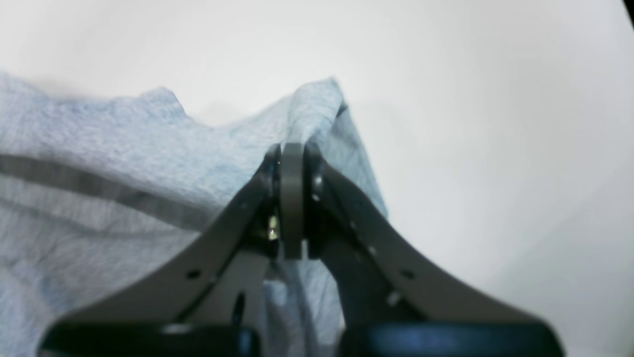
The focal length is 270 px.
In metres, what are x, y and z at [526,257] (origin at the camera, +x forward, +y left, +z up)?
(0.246, -0.191, -0.071)

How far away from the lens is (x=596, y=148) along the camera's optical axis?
0.882 feet

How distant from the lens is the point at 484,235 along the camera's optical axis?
0.24 metres

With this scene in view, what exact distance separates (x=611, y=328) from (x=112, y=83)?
492 mm

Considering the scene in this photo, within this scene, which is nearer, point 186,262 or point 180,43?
point 186,262

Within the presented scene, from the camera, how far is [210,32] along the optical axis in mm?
233

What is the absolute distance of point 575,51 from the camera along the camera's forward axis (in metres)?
0.28

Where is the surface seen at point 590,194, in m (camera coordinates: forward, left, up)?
(0.262, -0.268, -0.015)

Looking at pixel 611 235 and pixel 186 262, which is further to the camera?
pixel 611 235

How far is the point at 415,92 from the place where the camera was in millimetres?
248

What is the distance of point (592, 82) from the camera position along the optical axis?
27.9cm

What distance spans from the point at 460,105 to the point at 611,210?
0.615ft

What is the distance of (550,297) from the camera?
24.5 centimetres

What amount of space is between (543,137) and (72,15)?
1.418ft

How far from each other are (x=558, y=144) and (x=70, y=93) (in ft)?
1.42

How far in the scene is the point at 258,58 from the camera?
234 millimetres

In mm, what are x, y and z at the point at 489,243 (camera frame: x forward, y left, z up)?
(242, -154, -57)

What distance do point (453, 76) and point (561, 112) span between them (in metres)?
0.12

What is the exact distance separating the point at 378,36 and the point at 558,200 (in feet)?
0.76

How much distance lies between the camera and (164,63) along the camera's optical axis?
8.71 inches
